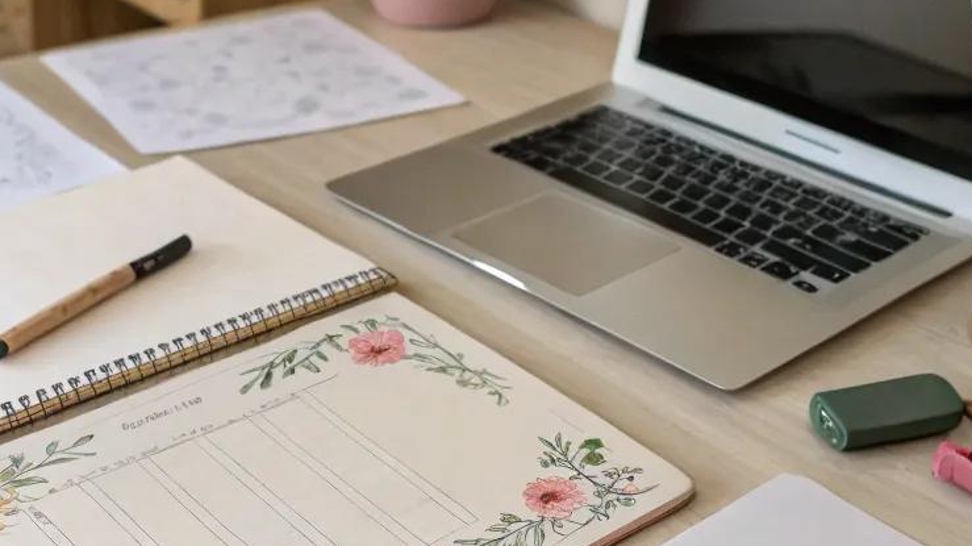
d_depth(the laptop keyboard near x=716, y=200, the spot at x=572, y=449) ... 237 mm
the spot at x=272, y=542 range from camera ... 877 mm
sensor-to-spot at x=253, y=413 distance ... 961 mm
straight-line distance the spot at x=272, y=542 to the laptop keyboard near x=716, y=200 ... 408 mm
